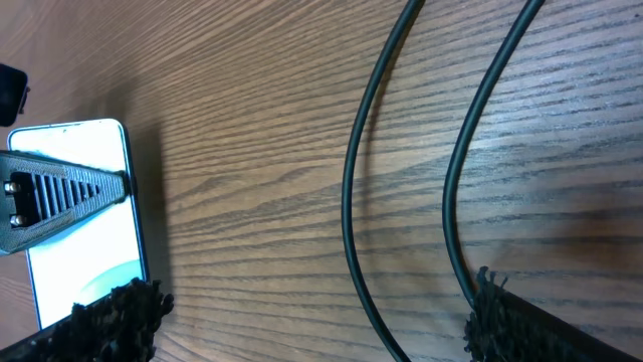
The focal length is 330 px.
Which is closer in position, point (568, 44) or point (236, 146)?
point (568, 44)

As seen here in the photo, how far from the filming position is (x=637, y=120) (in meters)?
0.10

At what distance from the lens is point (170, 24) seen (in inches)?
9.75

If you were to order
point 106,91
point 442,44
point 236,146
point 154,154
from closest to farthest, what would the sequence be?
point 442,44 → point 236,146 → point 154,154 → point 106,91

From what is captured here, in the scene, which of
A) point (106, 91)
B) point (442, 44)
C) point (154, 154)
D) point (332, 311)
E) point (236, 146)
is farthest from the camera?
point (106, 91)

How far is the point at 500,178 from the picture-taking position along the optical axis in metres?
0.13

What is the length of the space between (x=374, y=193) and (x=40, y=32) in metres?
0.49

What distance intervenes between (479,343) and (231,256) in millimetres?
159

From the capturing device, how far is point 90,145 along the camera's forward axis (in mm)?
232

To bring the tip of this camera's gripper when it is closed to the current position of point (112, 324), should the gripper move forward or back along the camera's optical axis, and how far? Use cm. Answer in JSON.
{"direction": "back", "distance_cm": 2.3}

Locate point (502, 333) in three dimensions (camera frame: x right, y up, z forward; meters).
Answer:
(0.047, -0.039, 0.082)

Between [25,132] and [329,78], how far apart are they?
223 mm

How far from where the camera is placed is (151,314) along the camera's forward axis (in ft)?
0.29

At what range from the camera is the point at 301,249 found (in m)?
0.18

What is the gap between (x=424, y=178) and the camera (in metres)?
0.14

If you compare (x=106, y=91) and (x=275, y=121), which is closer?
(x=275, y=121)

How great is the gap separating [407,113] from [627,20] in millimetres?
76

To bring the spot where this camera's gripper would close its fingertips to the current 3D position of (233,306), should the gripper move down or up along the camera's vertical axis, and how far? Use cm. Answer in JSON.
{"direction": "down", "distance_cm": 4.9}

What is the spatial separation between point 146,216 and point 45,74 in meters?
0.28

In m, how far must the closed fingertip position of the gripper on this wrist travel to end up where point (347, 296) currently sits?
0.08

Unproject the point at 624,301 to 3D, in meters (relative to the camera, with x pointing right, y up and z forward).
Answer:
(0.101, -0.040, 0.107)

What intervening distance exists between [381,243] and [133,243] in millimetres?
186

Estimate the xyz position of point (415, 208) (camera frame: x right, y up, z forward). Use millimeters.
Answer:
(43, -13, 145)

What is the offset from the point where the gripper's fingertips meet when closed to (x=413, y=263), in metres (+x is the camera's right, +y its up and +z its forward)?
(0.043, -0.003, 0.052)

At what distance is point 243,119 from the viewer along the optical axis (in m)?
0.20

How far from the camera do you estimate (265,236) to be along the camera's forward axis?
197mm

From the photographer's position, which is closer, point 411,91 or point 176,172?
point 411,91
